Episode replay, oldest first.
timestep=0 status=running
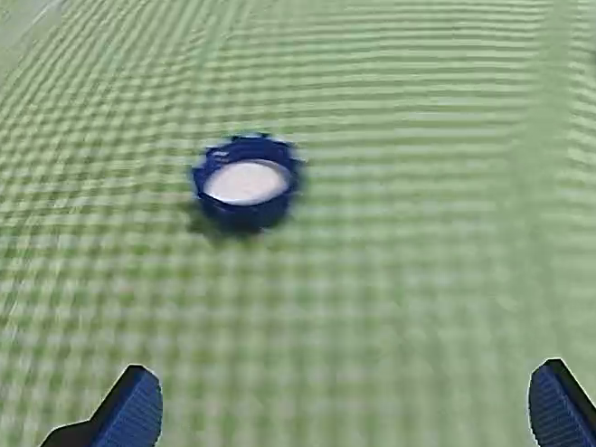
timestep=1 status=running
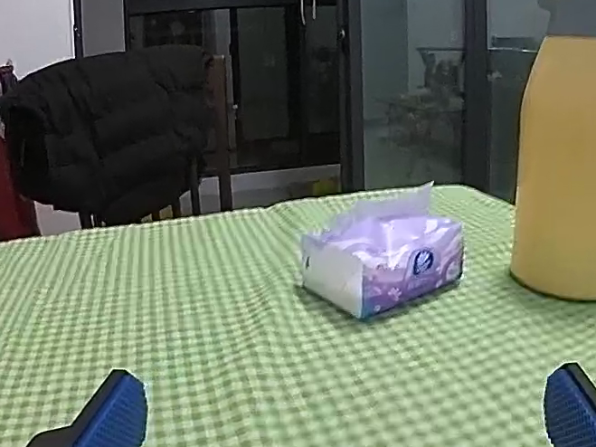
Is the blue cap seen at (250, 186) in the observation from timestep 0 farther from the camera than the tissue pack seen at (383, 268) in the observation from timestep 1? nope
